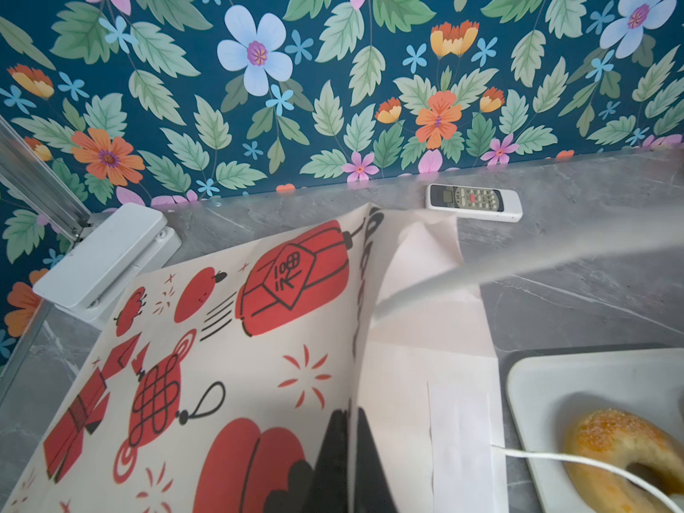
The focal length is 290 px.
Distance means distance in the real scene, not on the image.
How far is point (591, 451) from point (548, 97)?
44.4cm

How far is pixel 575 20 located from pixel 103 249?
64.5 centimetres

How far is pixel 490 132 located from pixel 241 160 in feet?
1.313

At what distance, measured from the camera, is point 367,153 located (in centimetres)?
47.1

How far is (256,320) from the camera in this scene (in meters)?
0.147

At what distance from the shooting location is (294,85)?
0.388 m

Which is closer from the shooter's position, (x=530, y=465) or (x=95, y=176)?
(x=530, y=465)

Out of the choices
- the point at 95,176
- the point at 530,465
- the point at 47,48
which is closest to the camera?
the point at 530,465

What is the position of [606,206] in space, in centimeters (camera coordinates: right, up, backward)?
(39.2, 6.9, -41.7)

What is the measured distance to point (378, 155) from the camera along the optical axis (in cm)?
47.6

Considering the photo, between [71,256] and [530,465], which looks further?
[71,256]

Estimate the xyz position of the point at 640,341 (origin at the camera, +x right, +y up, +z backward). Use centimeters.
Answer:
(32.3, -8.6, -30.2)

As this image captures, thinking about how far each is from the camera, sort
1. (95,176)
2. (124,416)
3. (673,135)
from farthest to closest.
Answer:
(673,135)
(95,176)
(124,416)

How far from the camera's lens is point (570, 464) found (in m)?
0.228

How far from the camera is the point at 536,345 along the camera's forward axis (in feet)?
1.007

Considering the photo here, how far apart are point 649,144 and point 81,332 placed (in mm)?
926

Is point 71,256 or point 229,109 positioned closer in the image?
point 71,256

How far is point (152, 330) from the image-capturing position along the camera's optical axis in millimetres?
211

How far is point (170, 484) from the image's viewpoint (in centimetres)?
12.4

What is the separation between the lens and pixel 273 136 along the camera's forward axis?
1.424 ft

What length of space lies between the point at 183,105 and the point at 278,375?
39.7cm

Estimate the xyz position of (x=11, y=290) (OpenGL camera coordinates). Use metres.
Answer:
(-0.442, -0.043, -0.401)

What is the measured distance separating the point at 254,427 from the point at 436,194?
387mm
